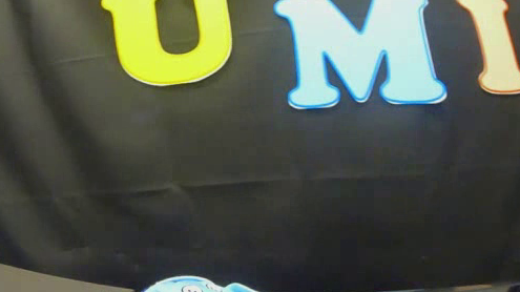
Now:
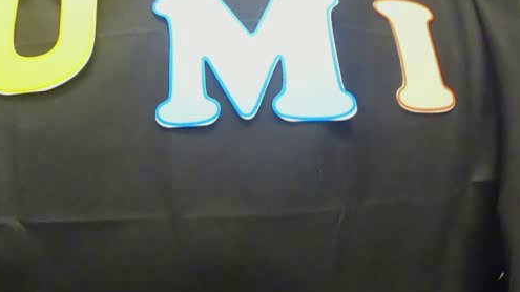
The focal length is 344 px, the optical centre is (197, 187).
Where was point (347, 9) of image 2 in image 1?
[435, 6]
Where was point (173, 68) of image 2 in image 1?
[300, 61]
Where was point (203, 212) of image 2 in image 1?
[329, 176]
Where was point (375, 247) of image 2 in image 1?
[460, 206]
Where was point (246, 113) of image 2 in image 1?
[360, 98]
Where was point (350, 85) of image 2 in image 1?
[440, 74]
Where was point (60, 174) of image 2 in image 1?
[215, 148]
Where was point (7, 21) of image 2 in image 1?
[149, 23]
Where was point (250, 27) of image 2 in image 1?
[358, 26]
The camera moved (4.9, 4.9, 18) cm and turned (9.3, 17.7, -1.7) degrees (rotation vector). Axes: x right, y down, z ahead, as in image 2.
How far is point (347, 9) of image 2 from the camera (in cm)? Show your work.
Match in image 1: (435, 6)
Lens distortion: too large to triangulate
Estimated depth ≈ 54.4 cm
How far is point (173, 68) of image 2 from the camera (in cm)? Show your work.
Match in image 1: (300, 61)
Lens distortion: too large to triangulate
Estimated depth ≈ 56.4 cm
